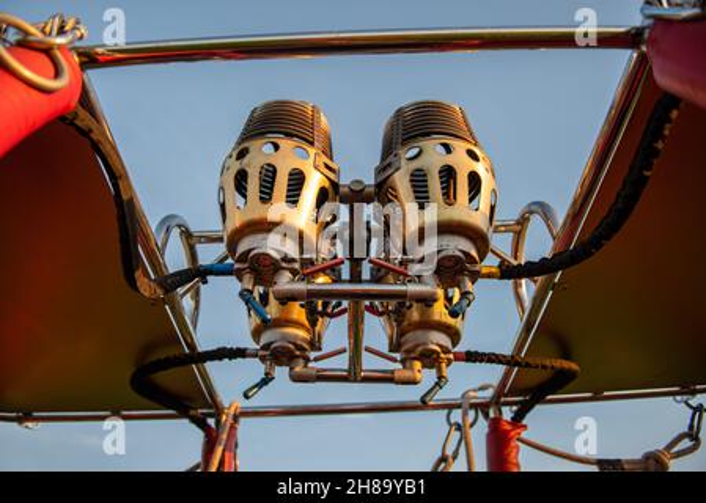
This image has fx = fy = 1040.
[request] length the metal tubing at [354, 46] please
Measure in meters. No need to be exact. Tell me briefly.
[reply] Approximately 1.1 meters.
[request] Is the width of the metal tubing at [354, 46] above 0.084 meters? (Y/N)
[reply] N
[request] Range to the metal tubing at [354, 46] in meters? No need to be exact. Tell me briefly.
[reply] Roughly 2.0 meters from the viewpoint.
